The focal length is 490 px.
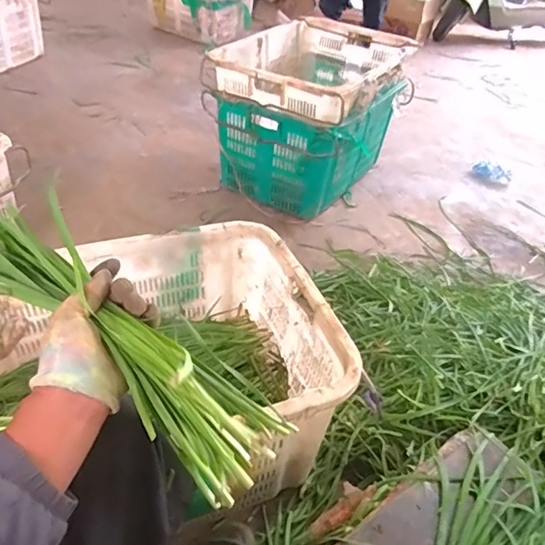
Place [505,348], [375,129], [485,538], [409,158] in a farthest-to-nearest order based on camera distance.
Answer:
[409,158]
[375,129]
[505,348]
[485,538]

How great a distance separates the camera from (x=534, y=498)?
27.27 inches

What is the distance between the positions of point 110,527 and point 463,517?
47.5cm

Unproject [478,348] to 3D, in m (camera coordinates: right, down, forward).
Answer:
(0.476, 0.176, 1.137)

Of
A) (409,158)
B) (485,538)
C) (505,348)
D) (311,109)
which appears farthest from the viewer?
(409,158)

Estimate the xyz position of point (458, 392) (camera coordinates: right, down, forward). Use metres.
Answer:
(0.392, 0.253, 1.037)

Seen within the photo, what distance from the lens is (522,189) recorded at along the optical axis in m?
2.02

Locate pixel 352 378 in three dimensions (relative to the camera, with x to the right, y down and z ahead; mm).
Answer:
(121, 162, 748)

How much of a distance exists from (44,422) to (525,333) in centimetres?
113.4

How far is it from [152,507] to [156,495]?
1.1cm

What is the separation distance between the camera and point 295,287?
970 millimetres

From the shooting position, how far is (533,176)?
218.1cm

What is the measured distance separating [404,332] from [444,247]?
1.986 feet

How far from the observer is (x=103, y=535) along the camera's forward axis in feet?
1.54

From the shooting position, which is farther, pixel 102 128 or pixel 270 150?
pixel 102 128

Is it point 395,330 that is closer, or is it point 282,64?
point 395,330

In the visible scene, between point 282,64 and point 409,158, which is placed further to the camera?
point 409,158

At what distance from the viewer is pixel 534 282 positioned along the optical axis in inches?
60.89

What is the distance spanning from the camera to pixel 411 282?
1.44 m

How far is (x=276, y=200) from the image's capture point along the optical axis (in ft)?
5.66

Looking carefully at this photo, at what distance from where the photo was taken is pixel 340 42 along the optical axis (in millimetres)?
1973

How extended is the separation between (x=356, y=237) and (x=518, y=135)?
1464 mm

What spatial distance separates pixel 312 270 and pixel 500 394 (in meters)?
0.64
